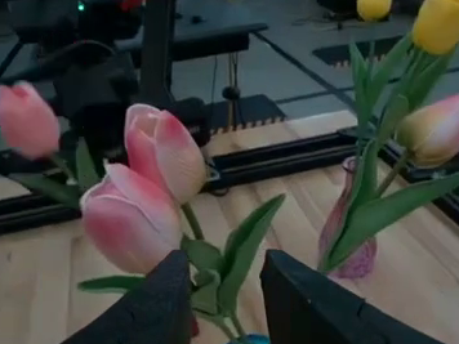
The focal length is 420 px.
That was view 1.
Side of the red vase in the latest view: right.
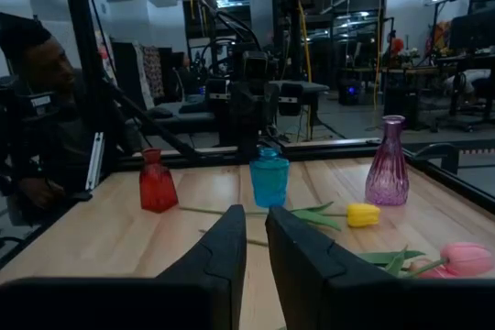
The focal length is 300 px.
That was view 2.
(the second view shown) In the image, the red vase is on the left.
